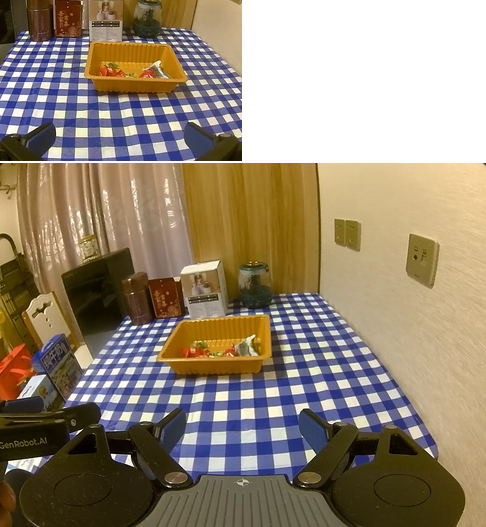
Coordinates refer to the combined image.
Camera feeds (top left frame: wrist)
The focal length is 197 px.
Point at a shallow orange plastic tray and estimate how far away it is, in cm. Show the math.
Position in the image: (136, 84)
Opposite edges: (86, 65), (183, 70)
Size in pixels = sqrt((183 - 86)^2 + (70 - 65)^2) = 97 px
True size: about 27.2 cm
Distance = focal length * true size / size in pixels = 197 * 27.2 / 97 = 55.2 cm
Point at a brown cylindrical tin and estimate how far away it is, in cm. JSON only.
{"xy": [40, 16], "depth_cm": 70.2}
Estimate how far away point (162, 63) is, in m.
0.662
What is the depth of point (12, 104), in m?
0.454
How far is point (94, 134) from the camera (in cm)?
41.3
